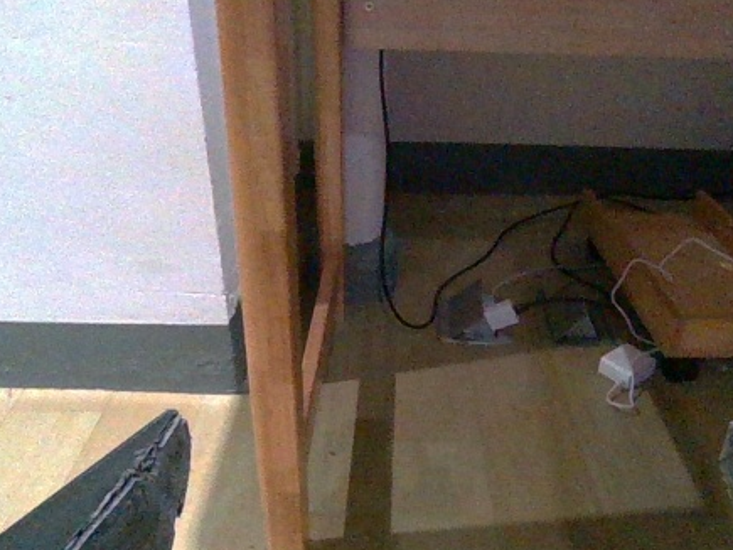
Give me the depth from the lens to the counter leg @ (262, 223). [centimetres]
approximately 46.4 centimetres

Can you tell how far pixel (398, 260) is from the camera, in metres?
approximately 1.181 metres

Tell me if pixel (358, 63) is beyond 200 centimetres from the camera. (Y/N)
N

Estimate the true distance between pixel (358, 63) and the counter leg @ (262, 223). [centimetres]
approximately 49.7 centimetres

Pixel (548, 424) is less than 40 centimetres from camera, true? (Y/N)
N

